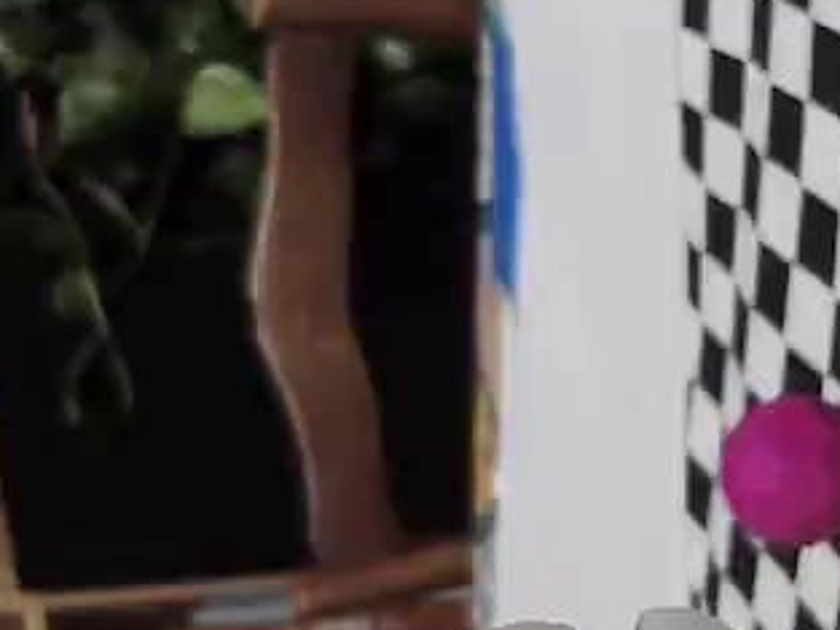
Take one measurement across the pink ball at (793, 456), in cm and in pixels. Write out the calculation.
Physical size ~ 3.2 cm
Opposite edges: (791, 395), (797, 545)
Size in the image = sqrt((797 - 791)**2 + (545 - 395)**2) = 150 px
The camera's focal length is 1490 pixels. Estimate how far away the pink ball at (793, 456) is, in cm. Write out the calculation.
Distance from the camera = focal length * physical size / size in the image = 1490 * 3.2 / 150 = 31.8 cm
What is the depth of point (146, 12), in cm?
93.9
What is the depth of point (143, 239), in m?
1.011
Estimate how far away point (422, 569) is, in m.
0.835
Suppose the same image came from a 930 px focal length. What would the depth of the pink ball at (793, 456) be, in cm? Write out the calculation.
Distance from the camera = focal length * physical size / size in the image = 930 * 3.2 / 150 = 19.8 cm
